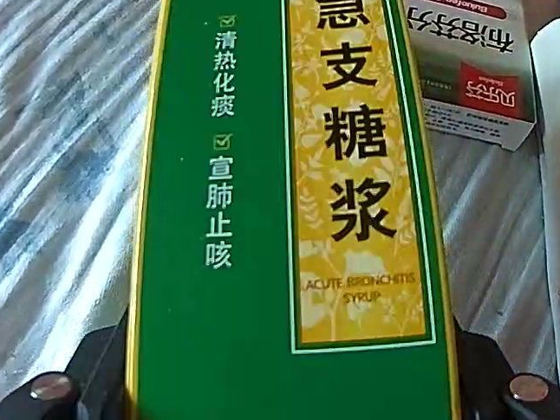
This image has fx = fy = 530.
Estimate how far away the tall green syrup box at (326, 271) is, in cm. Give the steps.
Physical span ≈ 5.4 cm
Edge pixels: (131, 281), (445, 266)
Span in the image = sqrt((445 - 131)^2 + (281 - 266)^2) = 314 px
Depth = focal length * physical span / span in the image = 530 * 5.4 / 314 = 9.1 cm
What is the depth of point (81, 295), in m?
0.149
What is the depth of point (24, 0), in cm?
20.4
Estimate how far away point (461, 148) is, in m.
0.186
